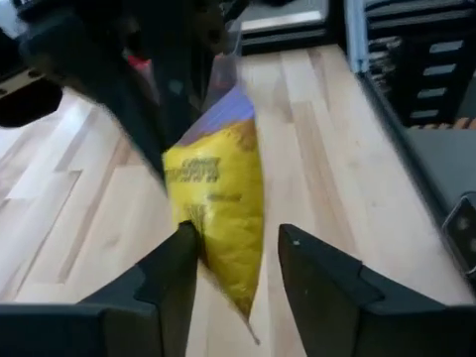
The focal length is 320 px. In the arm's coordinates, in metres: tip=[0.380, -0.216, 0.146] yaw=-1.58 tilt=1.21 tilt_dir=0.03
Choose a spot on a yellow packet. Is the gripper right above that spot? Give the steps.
Yellow packet: pixel (212, 160)
Where the gripper would land: (239, 237)
Gap right in the picture ≈ -0.007 m
Gap up in the picture ≈ 0.010 m
Picture right, in the arm's axes = (cos(yaw), sin(yaw)) = (cos(-1.58), sin(-1.58)) = (-0.009, -1.000)
Picture up, in the arm's axes = (-sin(yaw), cos(yaw)) = (1.000, -0.009)
Move = gap right × picture right + gap up × picture up = -0.007 × (-0.009, -1.000) + 0.010 × (1.000, -0.009) = (0.010, 0.007) m
Goal = tip + move = (0.380, -0.216) + (0.010, 0.007) = (0.390, -0.209) m
Length of the move = √(0.010² + 0.007²) = 0.012 m
Lined up (within 0.02 m)? 0.012 < 0.02, so yes
